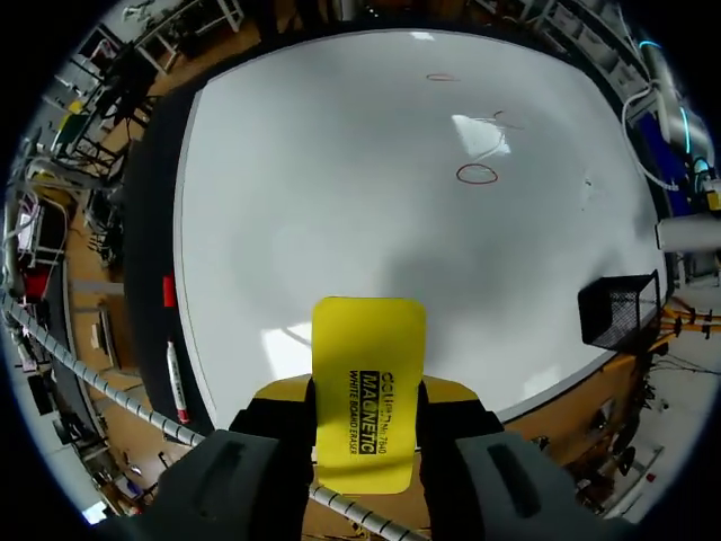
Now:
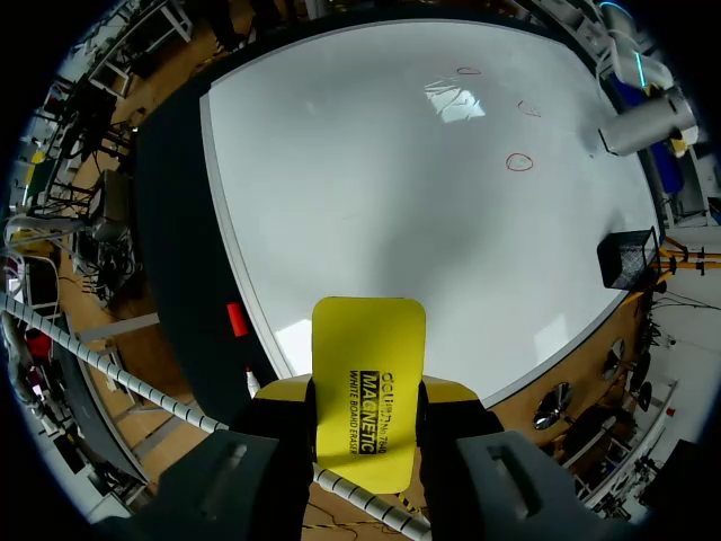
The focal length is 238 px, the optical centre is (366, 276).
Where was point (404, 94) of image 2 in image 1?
[358, 97]
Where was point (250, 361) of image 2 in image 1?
[172, 332]
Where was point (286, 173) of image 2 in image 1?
[229, 168]
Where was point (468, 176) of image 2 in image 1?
[401, 184]
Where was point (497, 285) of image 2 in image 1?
hidden
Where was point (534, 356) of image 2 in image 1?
hidden
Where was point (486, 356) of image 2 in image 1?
hidden
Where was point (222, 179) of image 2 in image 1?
[186, 168]
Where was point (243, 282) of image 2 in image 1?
[178, 261]
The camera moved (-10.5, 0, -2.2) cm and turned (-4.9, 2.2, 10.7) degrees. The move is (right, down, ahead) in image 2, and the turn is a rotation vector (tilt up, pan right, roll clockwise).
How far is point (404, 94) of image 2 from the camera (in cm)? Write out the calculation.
In image 1: (358, 97)
Lens distortion: too large to triangulate
Depth by eye ~ 22.5 cm
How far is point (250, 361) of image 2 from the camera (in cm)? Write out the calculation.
In image 1: (172, 332)
Lens distortion: too large to triangulate
Depth by eye ~ 24.3 cm
